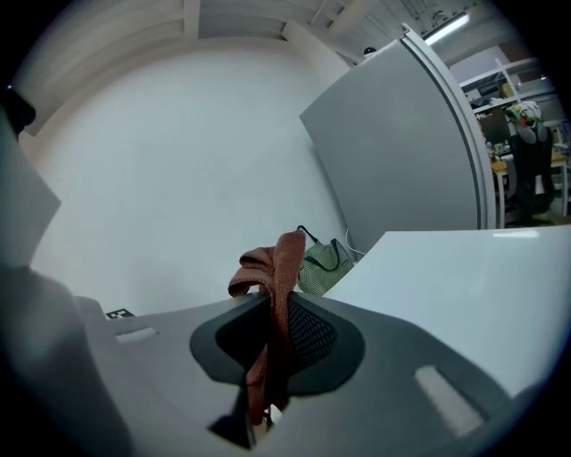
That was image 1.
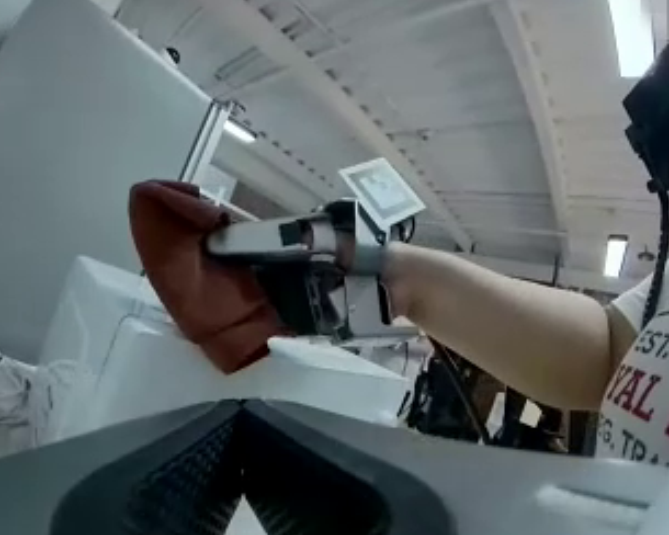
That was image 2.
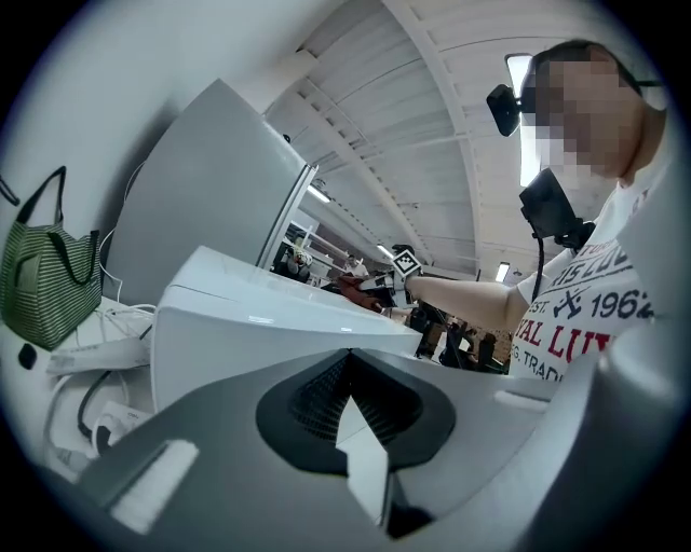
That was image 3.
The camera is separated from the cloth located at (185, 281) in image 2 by 23.5 cm.
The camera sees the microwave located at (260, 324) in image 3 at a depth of 9.5 cm.
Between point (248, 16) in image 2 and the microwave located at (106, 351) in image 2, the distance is 259.2 cm.
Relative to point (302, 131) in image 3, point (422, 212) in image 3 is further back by 99.8 cm.
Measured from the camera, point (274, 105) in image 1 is 61.1 cm away.
